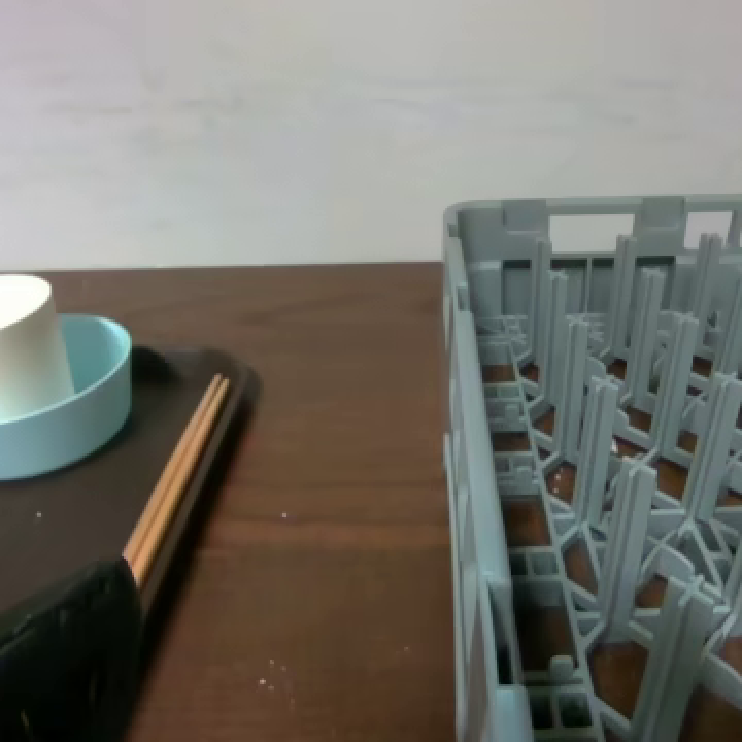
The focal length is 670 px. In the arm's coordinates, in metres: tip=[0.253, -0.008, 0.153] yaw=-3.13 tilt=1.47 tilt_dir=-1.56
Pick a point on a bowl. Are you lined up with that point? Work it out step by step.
Bowl: pixel (23, 446)
Going straight down, the gripper lands: below the image
Error right in the image ≈ -0.230 m
Error up in the image ≈ 0.212 m
Image right, in the arm's axes = (cos(yaw), sin(yaw)) = (cos(-3.13), sin(-3.13)) = (-1.000, -0.012)
Image up, in the arm's axes = (-sin(yaw), cos(yaw)) = (0.012, -1.000)
Move = error right × image right + error up × image up = -0.230 × (-1.000, -0.012) + 0.212 × (0.012, -1.000) = (0.233, -0.209) m
Goal = tip + move = (0.253, -0.008) + (0.233, -0.209) = (0.486, -0.217) m
Distance to move = √(0.233² + (-0.209)²) = 0.313 m
Lined up (within 0.02 m)? 0.313 ≥ 0.02, so no
